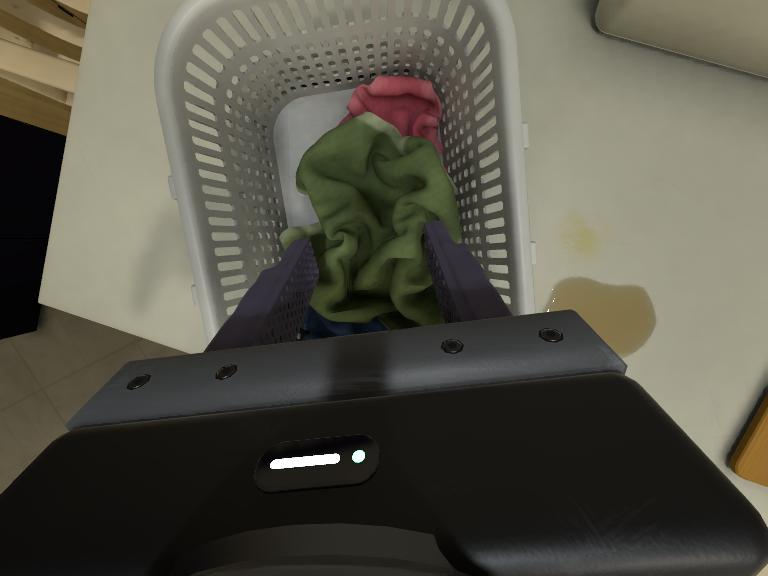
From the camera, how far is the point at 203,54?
0.24m

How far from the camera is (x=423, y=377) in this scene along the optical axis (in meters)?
0.06

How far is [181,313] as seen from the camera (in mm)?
274

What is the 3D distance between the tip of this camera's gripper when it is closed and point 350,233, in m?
0.05

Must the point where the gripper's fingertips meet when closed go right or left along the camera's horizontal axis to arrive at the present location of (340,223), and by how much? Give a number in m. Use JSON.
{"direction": "left", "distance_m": 0.021}

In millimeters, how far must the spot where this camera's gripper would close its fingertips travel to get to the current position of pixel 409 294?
57

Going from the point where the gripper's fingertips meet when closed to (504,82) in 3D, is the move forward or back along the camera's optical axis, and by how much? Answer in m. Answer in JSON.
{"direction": "back", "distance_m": 0.036}

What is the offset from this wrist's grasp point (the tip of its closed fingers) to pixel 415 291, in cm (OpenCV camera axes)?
(3.0, 2.4, 3.9)

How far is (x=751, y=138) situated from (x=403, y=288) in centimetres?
28.1

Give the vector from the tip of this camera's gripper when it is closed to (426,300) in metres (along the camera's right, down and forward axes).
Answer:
(0.039, 0.031, 0.044)

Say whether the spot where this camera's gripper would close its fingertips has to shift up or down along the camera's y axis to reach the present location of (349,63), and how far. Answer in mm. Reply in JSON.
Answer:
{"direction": "up", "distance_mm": 124}

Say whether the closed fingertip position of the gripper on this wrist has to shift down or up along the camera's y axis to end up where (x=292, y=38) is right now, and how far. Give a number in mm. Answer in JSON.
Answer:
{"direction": "up", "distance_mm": 119}

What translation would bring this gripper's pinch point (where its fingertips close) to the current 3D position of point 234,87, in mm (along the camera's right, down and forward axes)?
(-82, -100, 11)

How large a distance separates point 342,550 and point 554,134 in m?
0.28

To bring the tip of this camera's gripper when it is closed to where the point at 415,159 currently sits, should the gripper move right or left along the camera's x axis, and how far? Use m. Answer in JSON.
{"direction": "right", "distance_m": 0.027}

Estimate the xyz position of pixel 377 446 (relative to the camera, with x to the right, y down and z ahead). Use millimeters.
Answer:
(-1, 24, 50)

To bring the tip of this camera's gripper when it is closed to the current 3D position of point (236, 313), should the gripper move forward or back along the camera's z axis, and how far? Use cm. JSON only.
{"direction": "back", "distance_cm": 6.8}

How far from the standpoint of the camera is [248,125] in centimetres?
21.6

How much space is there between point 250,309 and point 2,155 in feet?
4.07

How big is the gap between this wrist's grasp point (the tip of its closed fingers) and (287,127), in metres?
0.14
